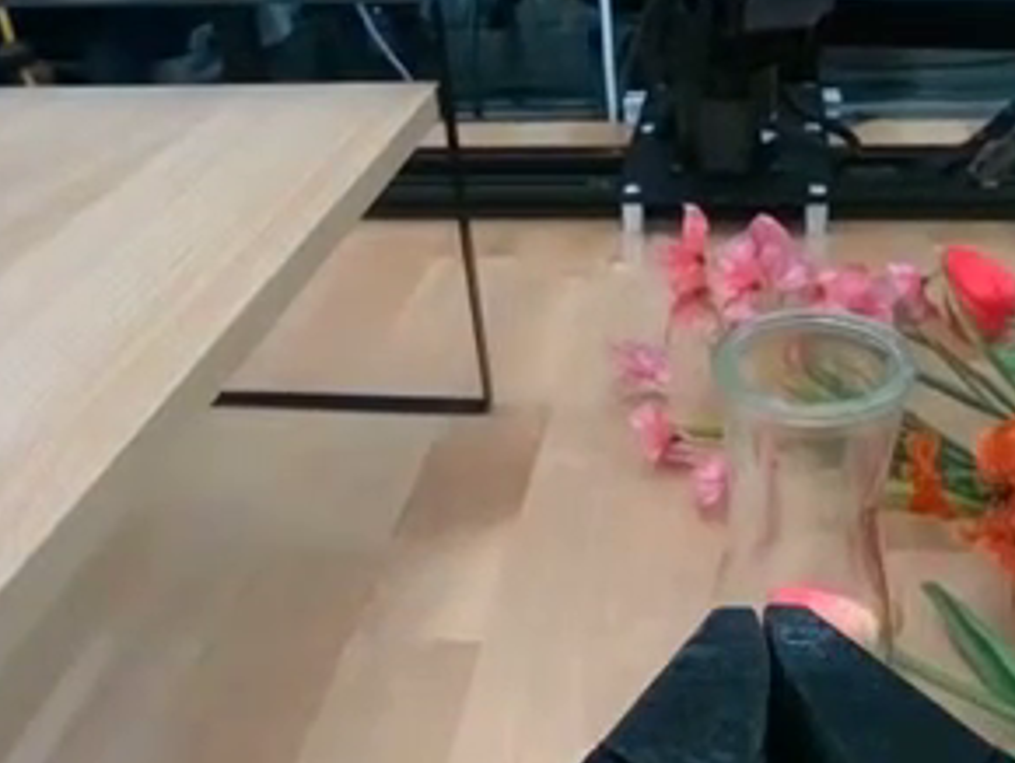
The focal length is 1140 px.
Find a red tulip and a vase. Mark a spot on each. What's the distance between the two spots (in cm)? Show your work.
Red tulip: pixel (981, 281), depth ≈ 53.4 cm
Vase: pixel (810, 365), depth ≈ 26.8 cm
Offset in the image plane ≈ 14.0 cm
Depth offset = 53.4 − 26.8 = 26.6 cm
Straight-line distance = √(offset in the image plane² + depth offset²) = √(14.0² + 26.6²) = 30.1 cm
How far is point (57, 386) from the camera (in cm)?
25.2
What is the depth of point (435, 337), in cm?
57.2
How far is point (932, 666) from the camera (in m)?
0.37
